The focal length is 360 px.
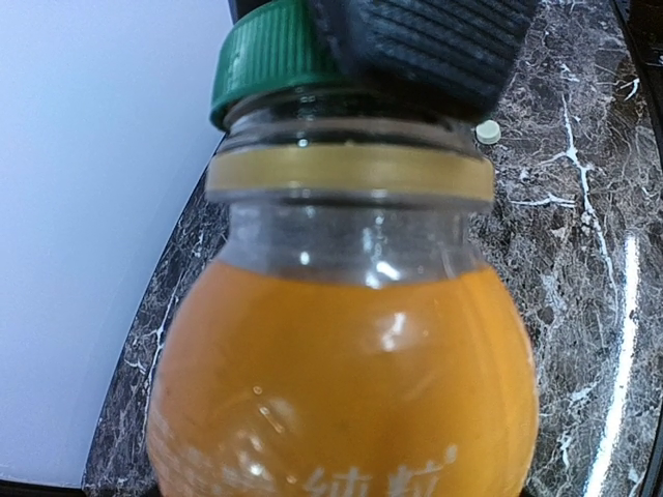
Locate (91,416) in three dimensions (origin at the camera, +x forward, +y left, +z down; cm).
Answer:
(49.9, 41.8, 30.1)

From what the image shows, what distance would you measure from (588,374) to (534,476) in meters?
0.097

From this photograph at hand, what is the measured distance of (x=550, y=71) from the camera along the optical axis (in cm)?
37.3

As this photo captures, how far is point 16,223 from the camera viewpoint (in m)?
0.387

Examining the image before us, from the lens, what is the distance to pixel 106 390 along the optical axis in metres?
0.526

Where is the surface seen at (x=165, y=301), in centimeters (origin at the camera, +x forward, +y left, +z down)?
(52.1, 24.9, 8.2)

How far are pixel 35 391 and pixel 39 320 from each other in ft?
0.407

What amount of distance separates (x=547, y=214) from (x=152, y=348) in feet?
1.812

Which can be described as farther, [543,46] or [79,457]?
[79,457]

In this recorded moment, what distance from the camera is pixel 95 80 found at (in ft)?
1.489

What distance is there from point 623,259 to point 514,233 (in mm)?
116

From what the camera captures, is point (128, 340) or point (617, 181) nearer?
point (617, 181)

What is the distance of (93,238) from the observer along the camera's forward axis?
0.499 metres

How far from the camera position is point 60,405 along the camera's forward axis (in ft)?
1.484

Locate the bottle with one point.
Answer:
(342, 384)

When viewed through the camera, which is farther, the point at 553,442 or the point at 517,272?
the point at 517,272

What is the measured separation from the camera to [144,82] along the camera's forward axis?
52.8cm

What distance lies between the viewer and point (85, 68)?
434mm
